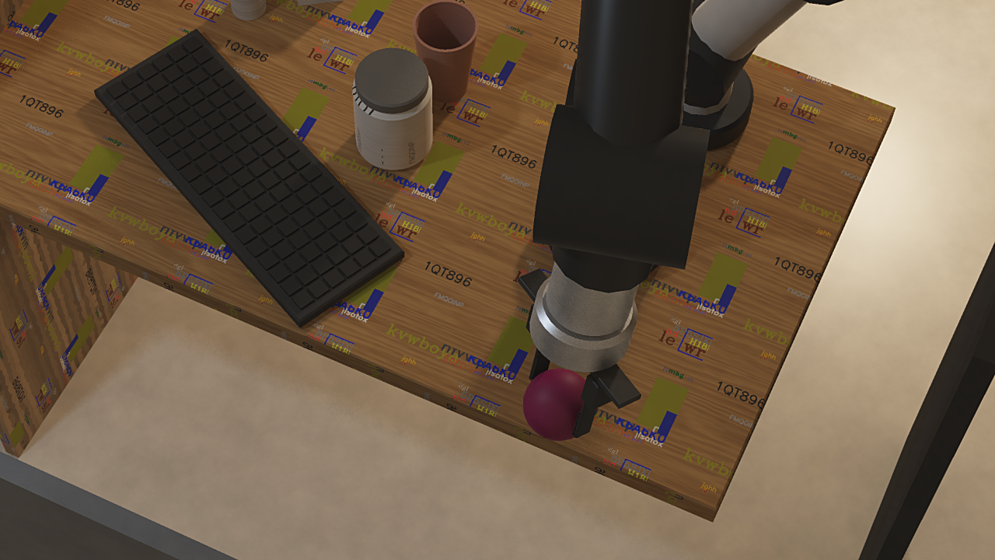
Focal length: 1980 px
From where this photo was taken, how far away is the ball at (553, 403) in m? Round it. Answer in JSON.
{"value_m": 1.5}
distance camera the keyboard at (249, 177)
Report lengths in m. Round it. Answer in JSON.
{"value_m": 2.0}
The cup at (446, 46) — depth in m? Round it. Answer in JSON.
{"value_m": 2.1}
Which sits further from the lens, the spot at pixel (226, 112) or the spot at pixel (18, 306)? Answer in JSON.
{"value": "spot at pixel (18, 306)"}
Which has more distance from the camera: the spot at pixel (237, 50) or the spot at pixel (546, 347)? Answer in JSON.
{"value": "spot at pixel (237, 50)"}
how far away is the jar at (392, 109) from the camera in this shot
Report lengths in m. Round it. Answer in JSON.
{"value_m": 1.9}
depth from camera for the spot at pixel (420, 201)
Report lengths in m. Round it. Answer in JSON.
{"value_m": 2.0}
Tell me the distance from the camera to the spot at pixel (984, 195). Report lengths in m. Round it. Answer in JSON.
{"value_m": 2.8}
